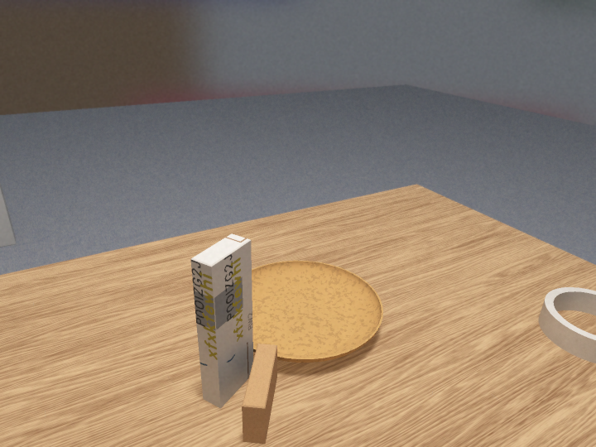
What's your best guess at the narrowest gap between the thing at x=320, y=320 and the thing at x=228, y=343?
0.7 cm
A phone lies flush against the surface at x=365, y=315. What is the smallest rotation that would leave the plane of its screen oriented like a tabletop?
27 deg
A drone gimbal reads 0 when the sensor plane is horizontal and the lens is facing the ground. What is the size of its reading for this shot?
64 deg
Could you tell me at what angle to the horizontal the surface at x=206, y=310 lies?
90 deg
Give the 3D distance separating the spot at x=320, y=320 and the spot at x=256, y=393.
14.1 cm
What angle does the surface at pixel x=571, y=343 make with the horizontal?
90 deg
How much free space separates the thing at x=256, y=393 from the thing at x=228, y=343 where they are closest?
0.5 cm
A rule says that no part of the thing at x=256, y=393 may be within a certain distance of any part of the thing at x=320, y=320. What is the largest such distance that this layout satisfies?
0.4 cm
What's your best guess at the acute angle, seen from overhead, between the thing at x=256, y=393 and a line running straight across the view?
85 deg
